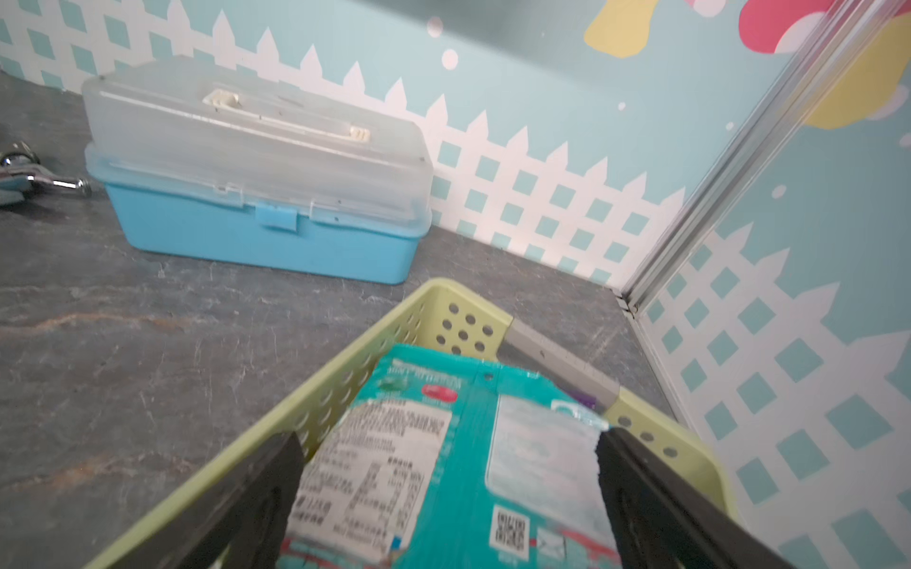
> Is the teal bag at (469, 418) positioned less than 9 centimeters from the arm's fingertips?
Yes.
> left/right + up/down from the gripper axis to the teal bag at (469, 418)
0.9 centimeters to the right and 3.2 centimeters down.
